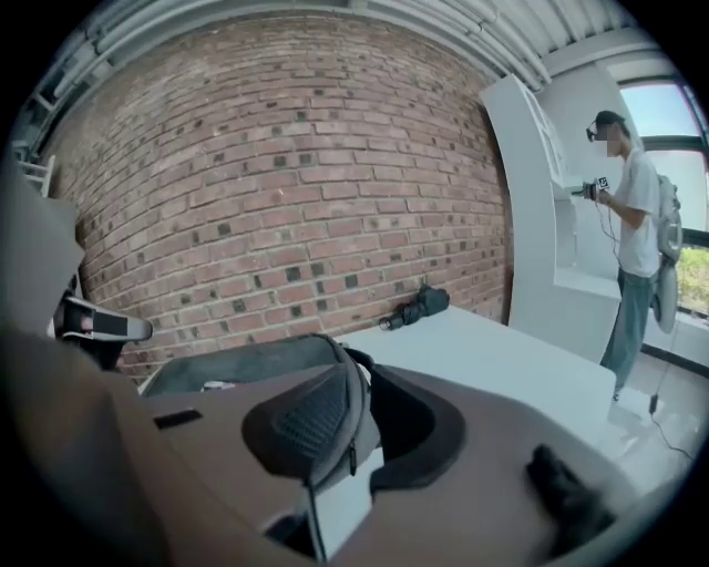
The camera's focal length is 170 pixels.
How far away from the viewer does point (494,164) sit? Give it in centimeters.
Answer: approx. 69.3 centimeters
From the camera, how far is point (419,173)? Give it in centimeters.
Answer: approx. 56.3 centimeters
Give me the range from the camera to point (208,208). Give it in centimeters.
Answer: approx. 38.1 centimeters
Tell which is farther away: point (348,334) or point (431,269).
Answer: point (431,269)
